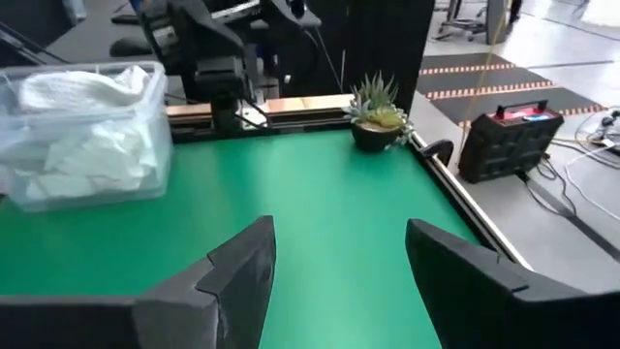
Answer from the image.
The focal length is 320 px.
How far off is the spot at pixel column 528, row 62 from whoever took this picture in feet? Around 12.2 feet
How far off is the spot at pixel column 148, row 98 from whoever took this picture in feet? Around 1.5 feet
How far off is the spot at pixel column 431, row 147 from whoever took this picture in feet? Around 2.0 feet
How far off is the spot at pixel column 435, row 91 from whoever took this picture in feet? Around 10.4 feet
